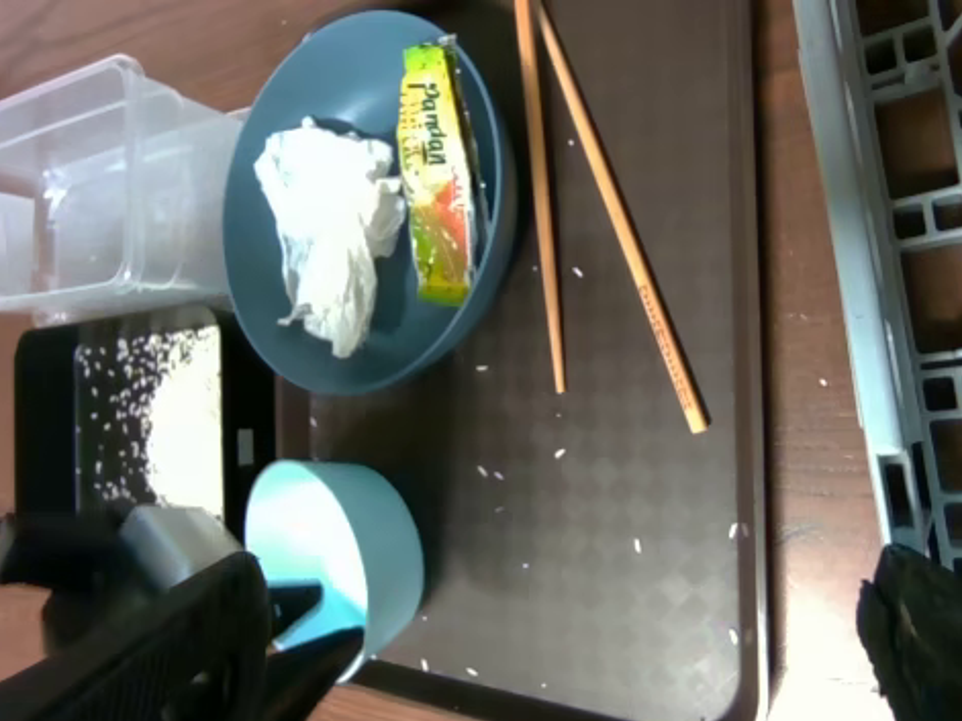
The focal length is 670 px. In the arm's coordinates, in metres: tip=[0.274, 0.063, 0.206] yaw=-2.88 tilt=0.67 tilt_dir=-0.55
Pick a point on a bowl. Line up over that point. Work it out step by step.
Bowl: pixel (338, 80)
Where the gripper would land: (796, 465)
Error right in the image ≈ -0.243 m
Error up in the image ≈ 0.209 m
Image right, in the arm's axes = (cos(yaw), sin(yaw)) = (cos(-2.88), sin(-2.88)) = (-0.966, -0.259)
Image up, in the arm's axes = (-sin(yaw), cos(yaw)) = (0.259, -0.966)
Move = error right × image right + error up × image up = -0.243 × (-0.966, -0.259) + 0.209 × (0.259, -0.966) = (0.289, -0.139) m
New position = tip + move = (0.274, 0.063) + (0.289, -0.139) = (0.563, -0.076) m
Length of the move = √(0.289² + (-0.139)²) = 0.321 m
Lined up already (within 0.02 m)? 0.321 ≥ 0.02, so no
